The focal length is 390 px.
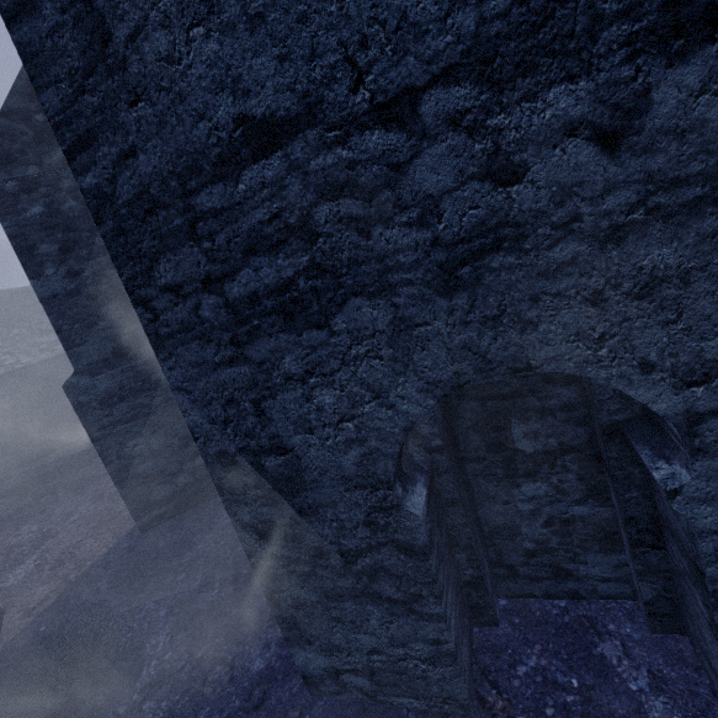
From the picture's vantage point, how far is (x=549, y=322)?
1.51 metres

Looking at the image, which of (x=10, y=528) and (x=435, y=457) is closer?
(x=435, y=457)

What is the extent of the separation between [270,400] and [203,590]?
311cm

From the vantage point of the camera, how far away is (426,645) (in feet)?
7.38

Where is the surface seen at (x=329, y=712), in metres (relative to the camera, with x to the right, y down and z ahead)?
(-0.19, 2.23, 2.57)

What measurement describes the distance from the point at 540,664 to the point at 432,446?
57.2 inches

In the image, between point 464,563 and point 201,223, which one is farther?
point 464,563

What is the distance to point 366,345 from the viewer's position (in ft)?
5.76

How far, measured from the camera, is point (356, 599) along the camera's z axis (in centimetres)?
229

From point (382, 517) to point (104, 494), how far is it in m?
7.39

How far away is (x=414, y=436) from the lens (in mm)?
2450

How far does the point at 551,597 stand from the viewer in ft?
9.25

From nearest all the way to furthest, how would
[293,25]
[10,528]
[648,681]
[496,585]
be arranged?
[293,25], [648,681], [496,585], [10,528]

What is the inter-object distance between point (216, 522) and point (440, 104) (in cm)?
528

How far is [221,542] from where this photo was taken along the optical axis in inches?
185

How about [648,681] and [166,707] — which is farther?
[166,707]

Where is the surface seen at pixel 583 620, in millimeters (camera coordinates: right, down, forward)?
(1436, 1671, 2631)

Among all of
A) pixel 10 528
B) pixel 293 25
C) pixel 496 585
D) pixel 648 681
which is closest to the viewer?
pixel 293 25

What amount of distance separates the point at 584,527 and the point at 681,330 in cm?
168

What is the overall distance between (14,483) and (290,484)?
11.9m

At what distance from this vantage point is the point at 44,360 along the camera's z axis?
26390 millimetres

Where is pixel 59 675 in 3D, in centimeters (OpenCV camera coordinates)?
(-246, 259, 326)

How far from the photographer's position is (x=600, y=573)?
8.71 ft
